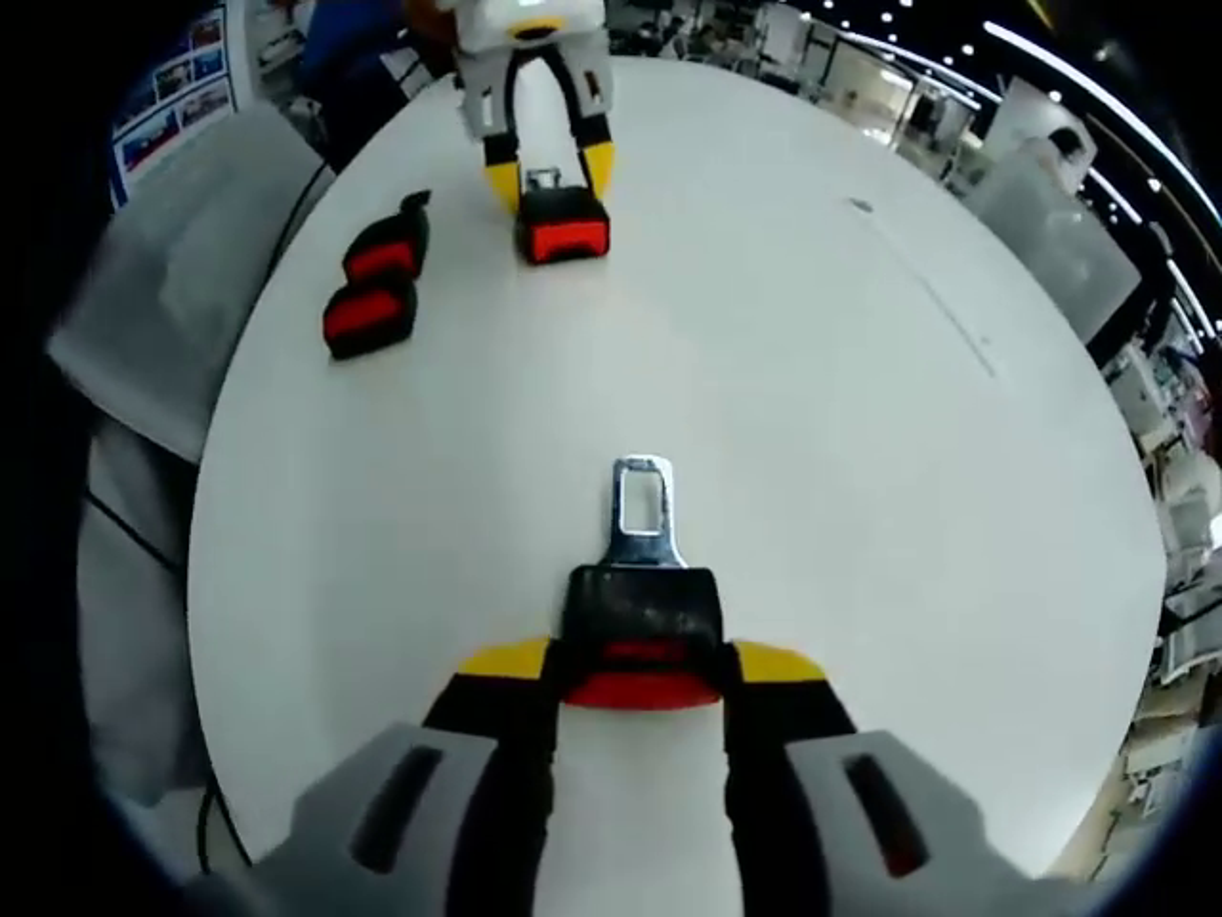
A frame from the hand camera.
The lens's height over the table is 0.147 m.
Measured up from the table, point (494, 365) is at 0.000 m.
